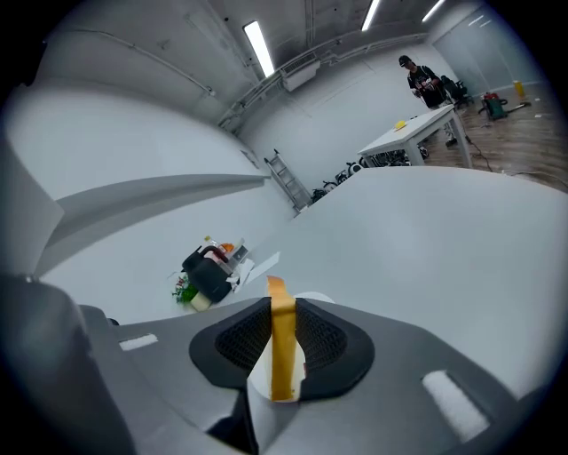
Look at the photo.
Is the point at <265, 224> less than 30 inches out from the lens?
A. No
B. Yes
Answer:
A
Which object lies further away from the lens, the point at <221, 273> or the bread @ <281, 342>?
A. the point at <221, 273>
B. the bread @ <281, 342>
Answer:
A
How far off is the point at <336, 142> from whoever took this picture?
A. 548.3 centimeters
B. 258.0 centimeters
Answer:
B
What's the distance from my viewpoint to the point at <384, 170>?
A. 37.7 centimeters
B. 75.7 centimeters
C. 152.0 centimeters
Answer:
A
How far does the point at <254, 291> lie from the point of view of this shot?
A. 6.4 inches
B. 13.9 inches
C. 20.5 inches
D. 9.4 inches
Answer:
B
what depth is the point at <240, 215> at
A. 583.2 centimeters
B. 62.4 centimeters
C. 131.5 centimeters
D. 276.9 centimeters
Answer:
C
